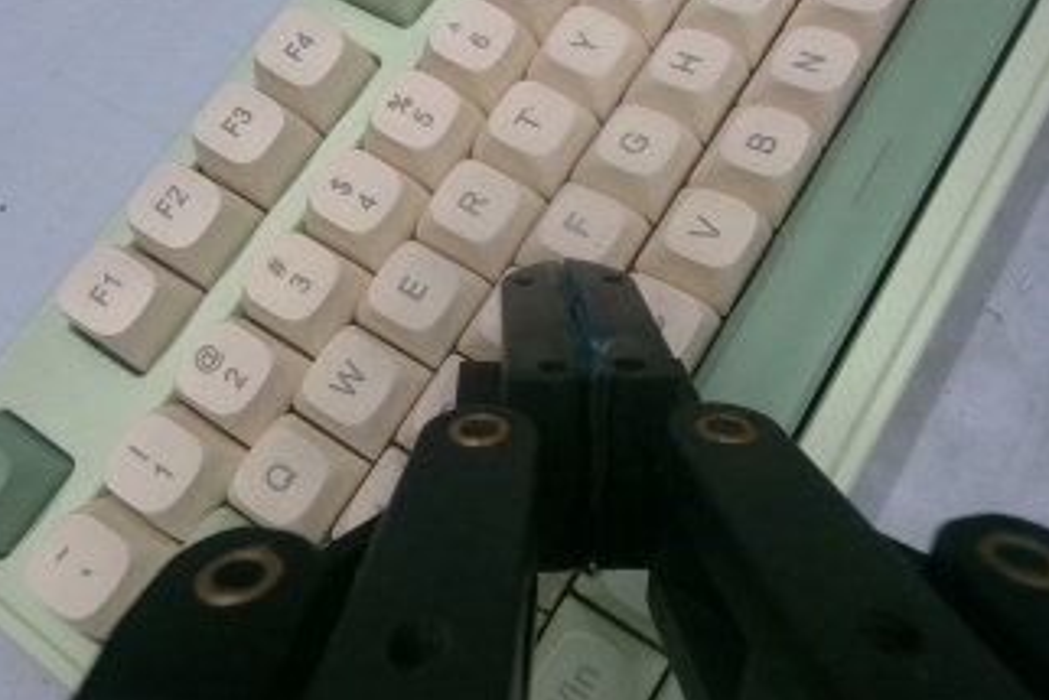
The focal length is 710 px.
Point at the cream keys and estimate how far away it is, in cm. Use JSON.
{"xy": [464, 206], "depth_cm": 12.4}
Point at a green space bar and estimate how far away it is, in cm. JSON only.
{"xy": [877, 157], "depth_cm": 11.7}
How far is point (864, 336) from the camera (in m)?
0.115
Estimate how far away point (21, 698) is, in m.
0.141
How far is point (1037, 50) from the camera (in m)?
0.127
